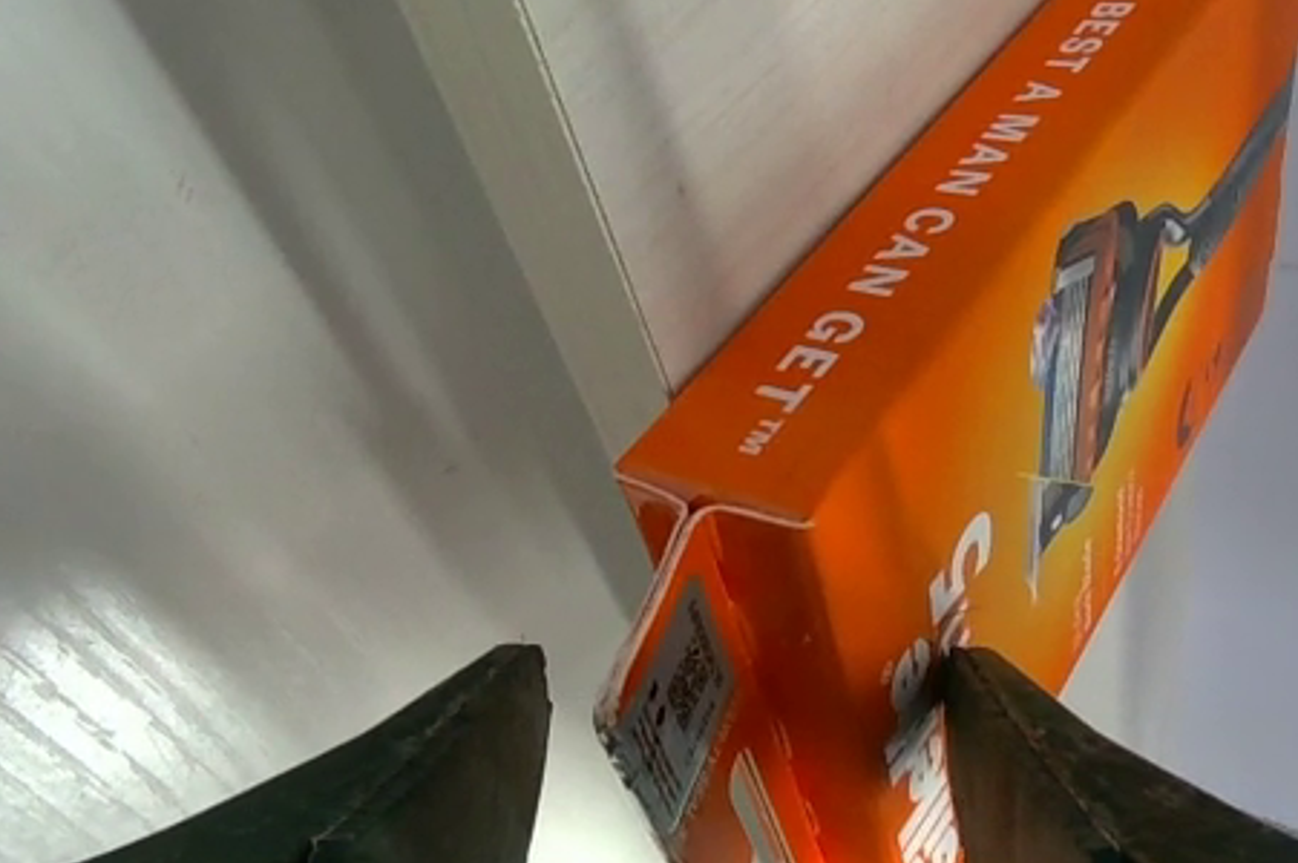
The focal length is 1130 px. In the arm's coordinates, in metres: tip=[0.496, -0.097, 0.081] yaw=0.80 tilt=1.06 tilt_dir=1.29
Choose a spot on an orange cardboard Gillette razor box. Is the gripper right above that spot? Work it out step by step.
Orange cardboard Gillette razor box: pixel (925, 458)
Spot straight below the gripper: (743, 668)
Offset right in the picture ≈ 0.000 m
Offset up in the picture ≈ 0.034 m
Picture right, in the arm's axes = (cos(yaw), sin(yaw)) = (cos(0.80), sin(0.80)) = (0.697, 0.717)
Picture up, in the arm's axes = (-sin(yaw), cos(yaw)) = (-0.717, 0.697)
Move = offset right * picture right + offset up * picture up = 0.000 * (0.697, 0.717) + 0.034 * (-0.717, 0.697) = (-0.024, 0.024) m
Goal = tip + move = (0.496, -0.097) + (-0.024, 0.024) = (0.472, -0.073) m
Length of the move = sqrt((-0.024)^2 + 0.024^2) = 0.034 m
Lined up (within 0.02 m)? 0.034 >= 0.02, so no
